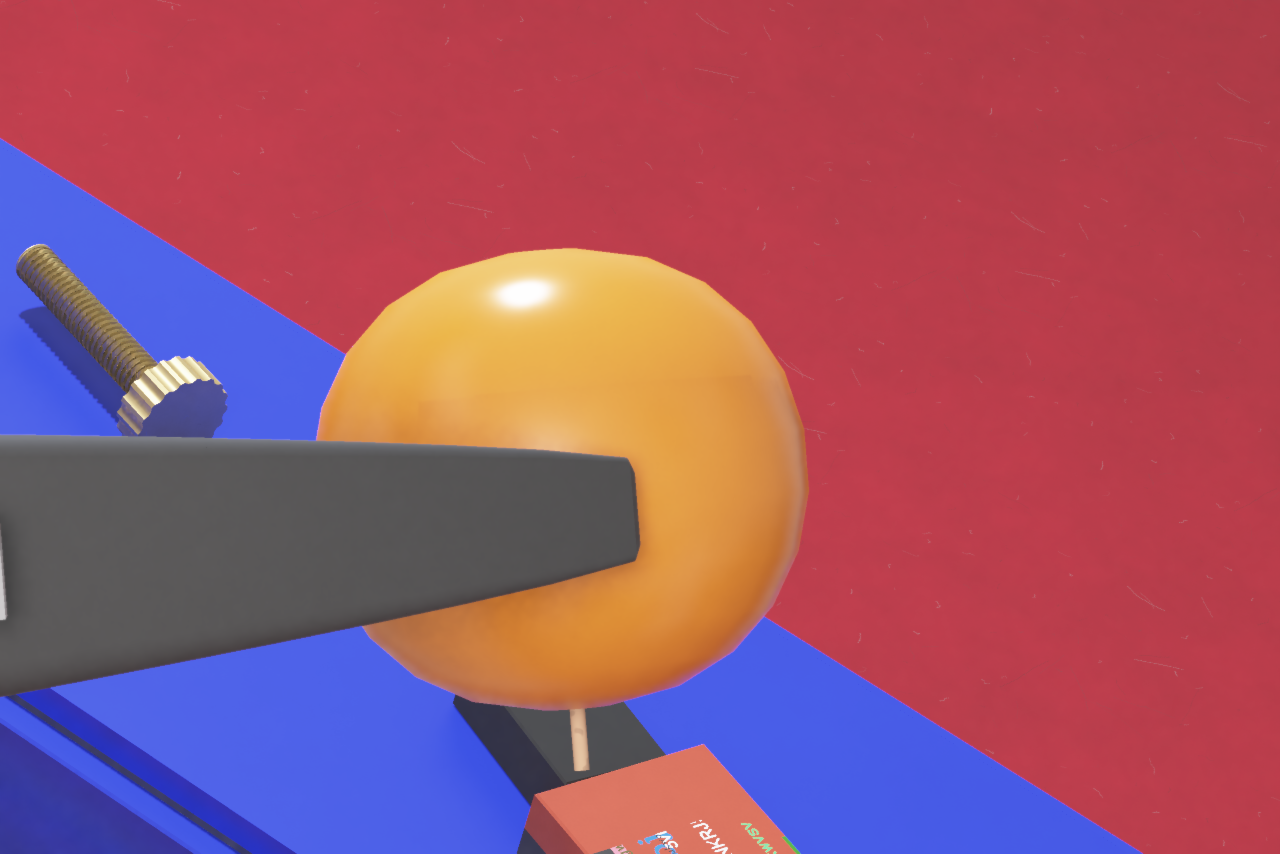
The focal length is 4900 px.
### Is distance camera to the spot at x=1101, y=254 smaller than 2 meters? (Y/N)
N

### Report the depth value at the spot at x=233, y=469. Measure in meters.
0.70 meters

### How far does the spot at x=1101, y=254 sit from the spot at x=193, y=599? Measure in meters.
2.29 meters

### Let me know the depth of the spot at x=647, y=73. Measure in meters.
3.00 meters

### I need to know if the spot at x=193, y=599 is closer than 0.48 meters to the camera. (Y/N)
N

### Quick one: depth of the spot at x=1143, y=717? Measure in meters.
2.62 meters

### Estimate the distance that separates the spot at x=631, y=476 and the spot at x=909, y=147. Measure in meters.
2.27 meters

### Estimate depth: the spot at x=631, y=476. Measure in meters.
0.75 meters

